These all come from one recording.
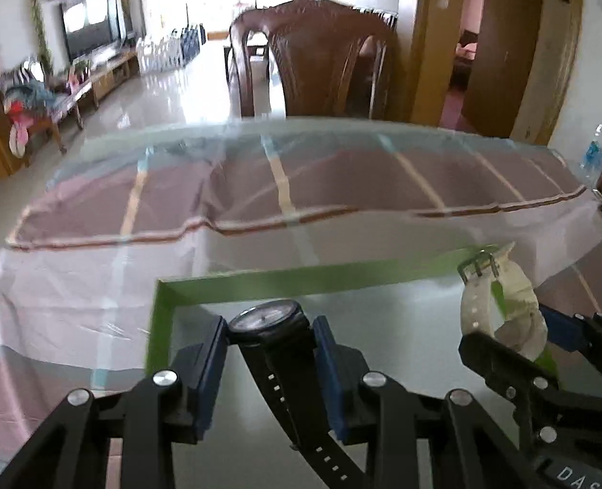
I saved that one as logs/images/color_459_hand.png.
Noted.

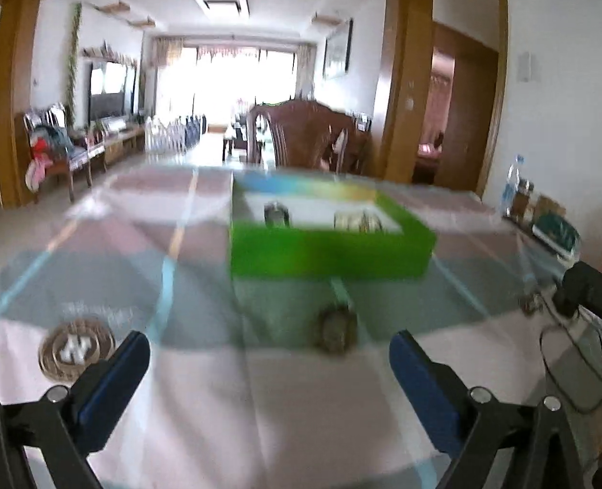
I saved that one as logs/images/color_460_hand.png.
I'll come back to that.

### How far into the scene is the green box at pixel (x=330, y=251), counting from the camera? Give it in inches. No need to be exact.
14

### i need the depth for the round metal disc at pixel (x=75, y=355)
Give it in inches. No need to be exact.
7

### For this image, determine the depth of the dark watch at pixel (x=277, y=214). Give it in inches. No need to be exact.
19

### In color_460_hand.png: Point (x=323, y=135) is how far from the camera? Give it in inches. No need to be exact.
45

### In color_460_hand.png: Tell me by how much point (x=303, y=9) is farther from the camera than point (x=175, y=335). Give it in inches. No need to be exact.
123

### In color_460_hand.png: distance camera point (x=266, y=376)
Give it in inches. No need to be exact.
9

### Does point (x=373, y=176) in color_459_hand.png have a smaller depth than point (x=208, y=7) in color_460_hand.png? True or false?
True

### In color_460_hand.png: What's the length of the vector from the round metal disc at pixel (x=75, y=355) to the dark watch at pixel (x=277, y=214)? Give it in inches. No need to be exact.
14

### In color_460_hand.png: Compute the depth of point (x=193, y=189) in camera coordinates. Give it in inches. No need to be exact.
24

